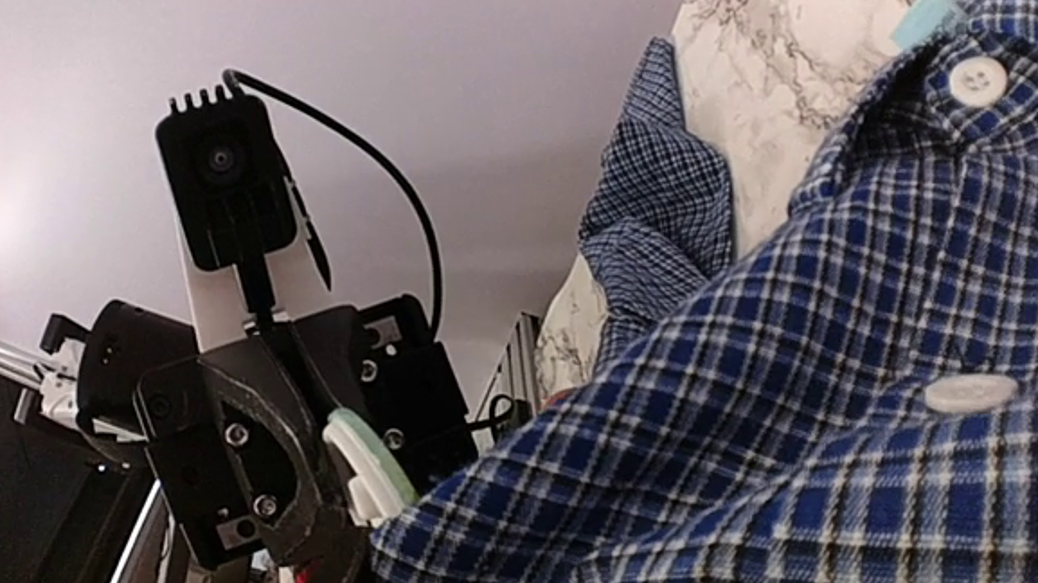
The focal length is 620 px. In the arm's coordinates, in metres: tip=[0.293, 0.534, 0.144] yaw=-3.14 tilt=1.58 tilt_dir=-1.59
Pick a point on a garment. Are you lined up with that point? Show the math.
Garment: pixel (659, 215)
Going straight down, the gripper lands at: (484, 551)
Offset right in the picture ≈ -0.007 m (measured parallel to the ground, though from here the point appears right of the landing spot)
Offset up in the picture ≈ 0.247 m
Picture right, in the arm's axes = (cos(yaw), sin(yaw)) = (cos(-3.14), sin(-3.14)) = (-1.000, -0.002)
Picture up, in the arm's axes = (-sin(yaw), cos(yaw)) = (0.002, -1.000)
Move = offset right × picture right + offset up × picture up = -0.007 × (-1.000, -0.002) + 0.247 × (0.002, -1.000) = (0.007, -0.247) m
Target = tip + move = (0.293, 0.534) + (0.007, -0.247) = (0.300, 0.287) m
Distance to move = √(0.007² + (-0.247)²) = 0.247 m
Lined up (within 0.02 m)? 0.247 ≥ 0.02, so no
